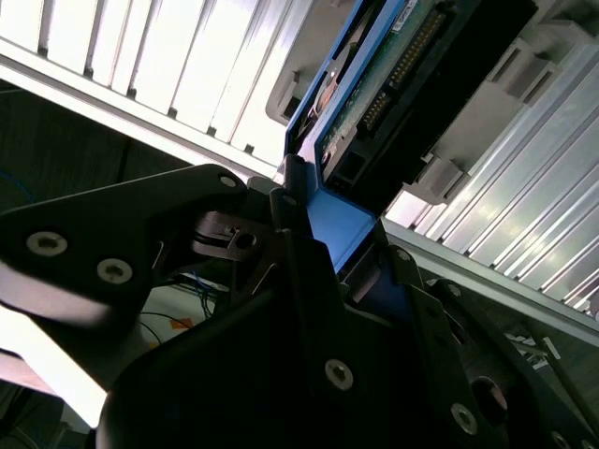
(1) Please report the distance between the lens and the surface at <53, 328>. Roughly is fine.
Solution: 7 cm
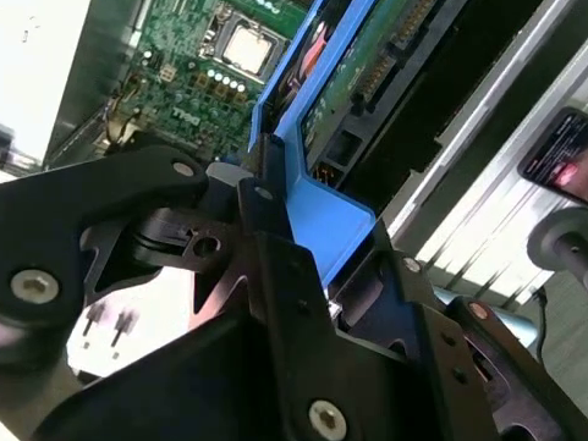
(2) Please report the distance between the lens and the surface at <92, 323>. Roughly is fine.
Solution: 57 cm
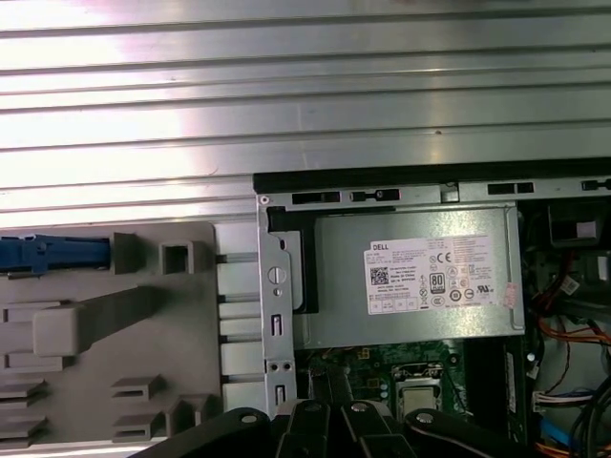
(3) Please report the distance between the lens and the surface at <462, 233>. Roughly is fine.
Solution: 22 cm
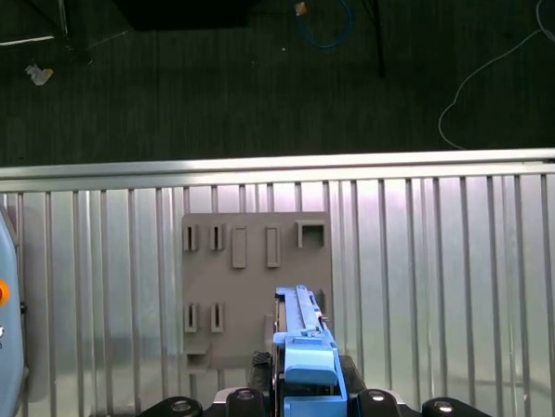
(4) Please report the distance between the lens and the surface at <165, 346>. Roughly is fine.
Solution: 52 cm
